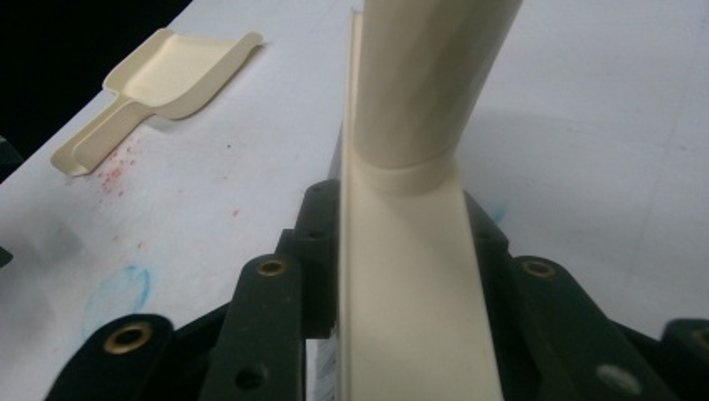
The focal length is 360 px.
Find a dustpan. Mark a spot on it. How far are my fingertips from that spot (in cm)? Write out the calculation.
Where the fingertips would meet: at (382, 221), depth ≈ 11.2 cm
Dustpan: at (171, 76), depth ≈ 35.8 cm
Forward = object depth - fingertip depth = 35.8 - 11.2 = 24.6 cm
Right of the fingertips ≈ -19.0 cm
Down from the fingertips ≈ -13.0 cm
Total distance = √(forward² + right² + down²) = √(24.6² + (-19.0)² + (-13.0)²) = 33.7 cm
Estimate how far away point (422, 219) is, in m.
0.084
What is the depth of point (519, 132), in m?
0.164
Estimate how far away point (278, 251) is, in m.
0.086
